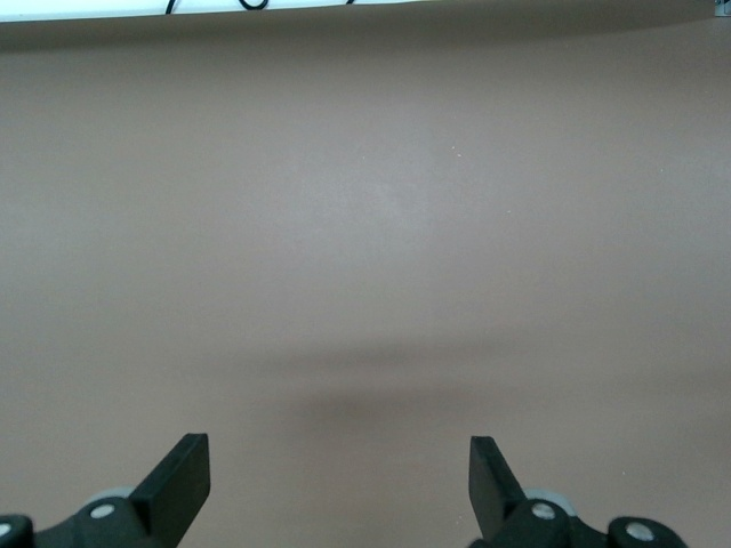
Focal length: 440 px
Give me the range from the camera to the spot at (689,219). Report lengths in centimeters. 56.6
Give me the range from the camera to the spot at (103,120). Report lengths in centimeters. 57.0
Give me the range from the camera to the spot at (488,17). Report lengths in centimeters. 56.7
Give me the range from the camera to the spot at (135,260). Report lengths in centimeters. 57.5
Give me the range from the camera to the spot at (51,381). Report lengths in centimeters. 58.2
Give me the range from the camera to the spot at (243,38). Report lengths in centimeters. 57.1
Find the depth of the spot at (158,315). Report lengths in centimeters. 57.6
